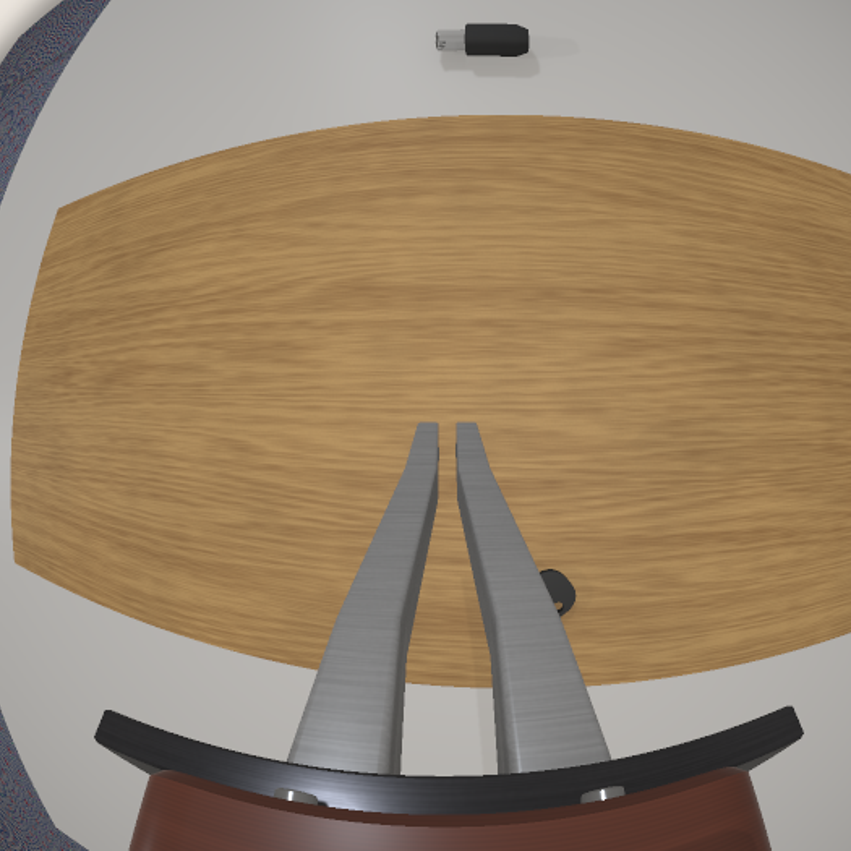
**Question:** Is the point at 89,551 further left than the gripper is? Reply YES or NO.
**Answer:** YES.

**Question:** Is the plug located at 485,39 further left than the gripper is? Reply YES or NO.
**Answer:** NO.

**Question:** Is the point at 196,80 further left than the gripper is? Reply YES or NO.
**Answer:** YES.

**Question:** Is the point at 801,315 further left than the gripper is? Reply YES or NO.
**Answer:** NO.

**Question:** How much does the wrist need to advance for the fingertips to be even with the plug located at 485,39 in centimeters?
**Answer:** The along-axis distance from the fingertips to the plug located at 485,39 works out to 12.8cm.

